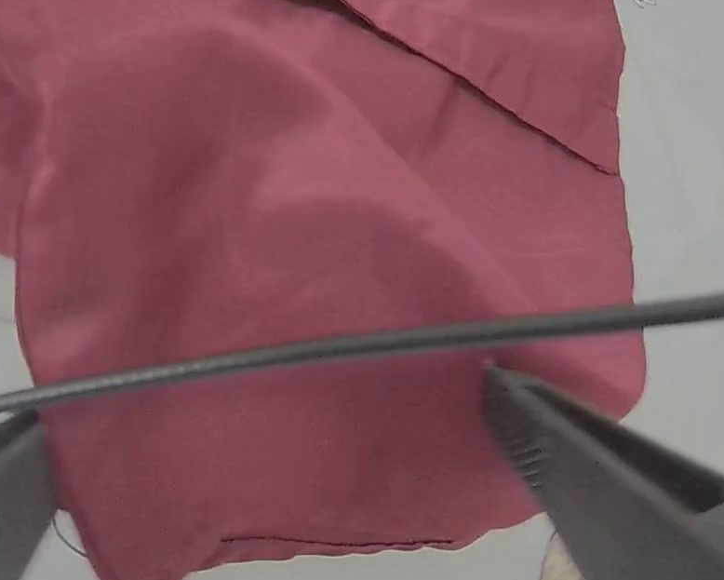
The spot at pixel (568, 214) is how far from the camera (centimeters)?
16.0

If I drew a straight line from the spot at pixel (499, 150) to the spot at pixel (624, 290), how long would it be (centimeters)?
6.9

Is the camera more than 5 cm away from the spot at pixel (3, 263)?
Yes

